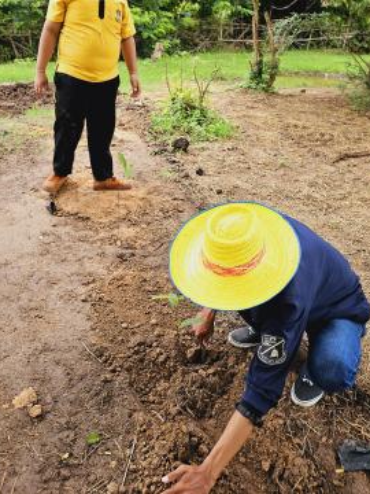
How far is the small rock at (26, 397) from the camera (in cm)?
210.5
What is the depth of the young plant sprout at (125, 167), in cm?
454.7
